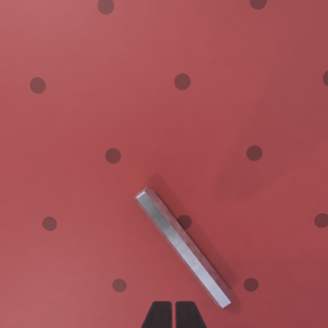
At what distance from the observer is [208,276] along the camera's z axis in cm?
11.6

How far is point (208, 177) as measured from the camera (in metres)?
0.118

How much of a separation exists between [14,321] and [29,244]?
40 millimetres

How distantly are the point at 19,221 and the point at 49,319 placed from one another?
4.9 centimetres

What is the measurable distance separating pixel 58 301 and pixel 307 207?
12.0 cm

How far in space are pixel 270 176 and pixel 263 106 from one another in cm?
2.9

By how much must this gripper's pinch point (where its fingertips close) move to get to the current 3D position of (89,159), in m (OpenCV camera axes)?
(-0.035, -0.050, 0.029)

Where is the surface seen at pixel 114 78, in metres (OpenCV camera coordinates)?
(-0.020, -0.035, 0.113)

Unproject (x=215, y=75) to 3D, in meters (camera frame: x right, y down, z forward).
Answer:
(0.021, -0.036, 0.111)

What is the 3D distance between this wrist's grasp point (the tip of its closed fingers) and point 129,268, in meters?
0.040

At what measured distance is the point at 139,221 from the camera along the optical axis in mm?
121

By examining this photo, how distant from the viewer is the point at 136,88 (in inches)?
4.45

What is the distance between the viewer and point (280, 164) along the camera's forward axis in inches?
4.57

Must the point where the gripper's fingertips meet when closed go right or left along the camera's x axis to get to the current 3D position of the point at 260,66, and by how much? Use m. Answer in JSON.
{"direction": "right", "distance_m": 0.036}

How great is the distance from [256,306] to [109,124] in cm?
10.5

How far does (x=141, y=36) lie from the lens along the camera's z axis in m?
0.110

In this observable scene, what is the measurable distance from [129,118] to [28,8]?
5.8 centimetres

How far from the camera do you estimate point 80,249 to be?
0.124m

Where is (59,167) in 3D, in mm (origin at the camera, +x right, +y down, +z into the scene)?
(-45, 1, 119)

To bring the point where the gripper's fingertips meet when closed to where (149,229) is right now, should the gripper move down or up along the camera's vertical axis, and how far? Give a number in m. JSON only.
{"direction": "up", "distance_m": 0.019}

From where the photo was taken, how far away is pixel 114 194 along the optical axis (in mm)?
120

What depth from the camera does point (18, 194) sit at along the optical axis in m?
0.121
